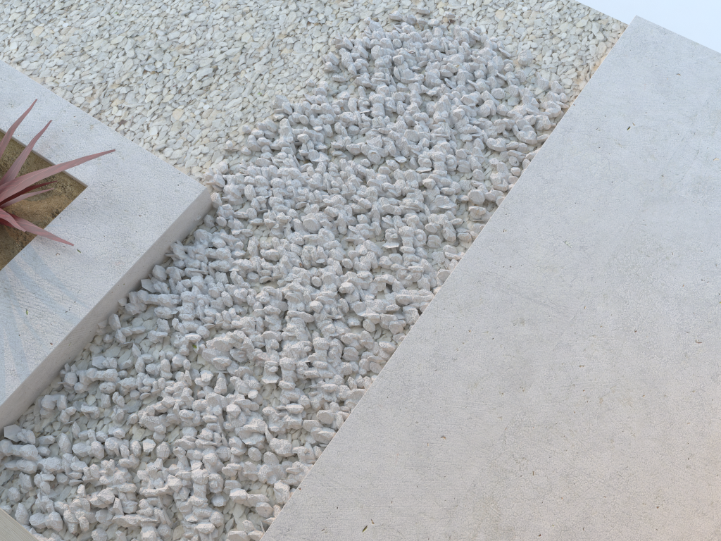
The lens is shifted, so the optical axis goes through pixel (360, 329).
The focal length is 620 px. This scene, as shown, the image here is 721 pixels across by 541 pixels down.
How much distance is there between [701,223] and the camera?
6.87 feet

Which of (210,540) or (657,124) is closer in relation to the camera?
(210,540)

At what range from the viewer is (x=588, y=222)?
2097 mm

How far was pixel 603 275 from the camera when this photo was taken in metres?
2.02

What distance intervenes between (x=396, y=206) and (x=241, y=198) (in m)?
0.55

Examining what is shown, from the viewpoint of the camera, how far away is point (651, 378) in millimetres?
1884

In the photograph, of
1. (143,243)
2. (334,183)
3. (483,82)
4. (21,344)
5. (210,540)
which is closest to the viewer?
(210,540)

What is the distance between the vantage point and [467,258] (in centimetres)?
204

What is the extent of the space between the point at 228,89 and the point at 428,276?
1099 millimetres

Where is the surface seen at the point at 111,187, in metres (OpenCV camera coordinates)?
(-0.83, -0.48, 2.08)

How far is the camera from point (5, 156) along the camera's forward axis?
2165 mm

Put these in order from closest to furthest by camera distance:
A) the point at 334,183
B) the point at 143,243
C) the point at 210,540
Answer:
the point at 210,540, the point at 143,243, the point at 334,183

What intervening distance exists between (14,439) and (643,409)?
1.87 metres

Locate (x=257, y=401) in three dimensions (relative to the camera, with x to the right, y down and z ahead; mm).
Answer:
(-315, 222, 1899)

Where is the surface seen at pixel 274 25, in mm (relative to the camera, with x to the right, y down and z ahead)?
(-346, -1228, 2515)

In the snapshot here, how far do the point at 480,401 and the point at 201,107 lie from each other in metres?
1.51

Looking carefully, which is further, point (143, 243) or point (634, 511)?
point (143, 243)

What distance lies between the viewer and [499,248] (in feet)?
6.75

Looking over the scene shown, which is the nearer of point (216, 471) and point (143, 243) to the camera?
point (216, 471)

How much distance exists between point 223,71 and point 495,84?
3.45 ft

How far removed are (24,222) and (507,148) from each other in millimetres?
1667

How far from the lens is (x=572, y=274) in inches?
79.6

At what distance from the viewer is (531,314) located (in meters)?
1.97
